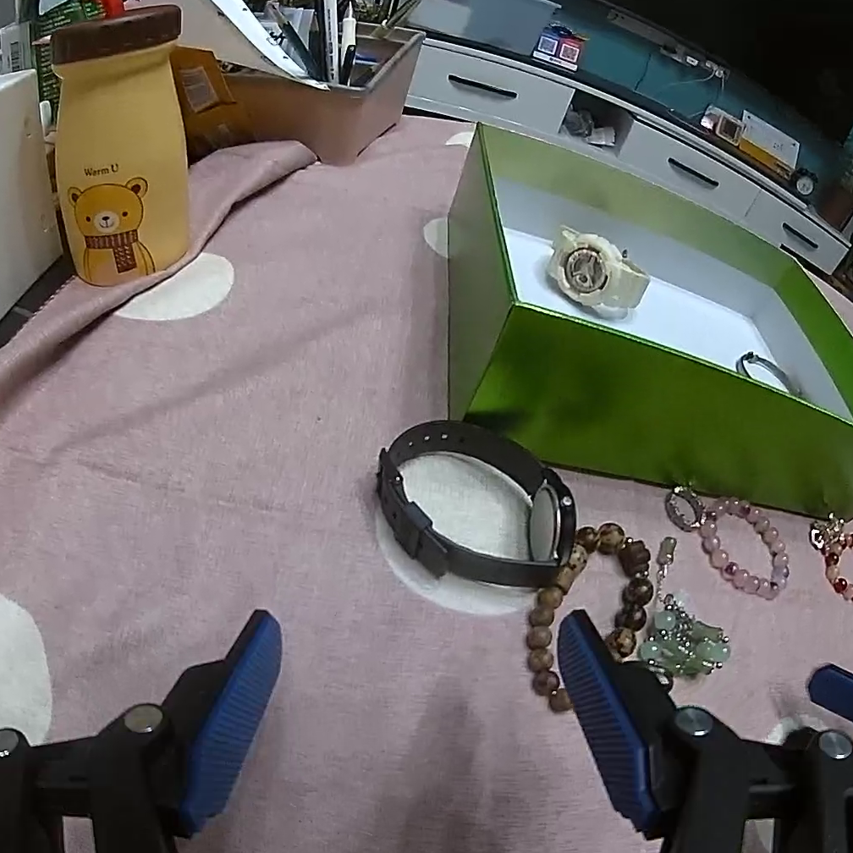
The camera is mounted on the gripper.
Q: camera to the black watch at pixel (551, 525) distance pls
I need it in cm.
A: 17.0
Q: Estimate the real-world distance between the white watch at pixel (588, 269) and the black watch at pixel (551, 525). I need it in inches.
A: 7.0
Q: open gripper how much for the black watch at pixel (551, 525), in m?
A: 0.067
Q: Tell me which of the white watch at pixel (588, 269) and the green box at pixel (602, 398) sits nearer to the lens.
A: green box
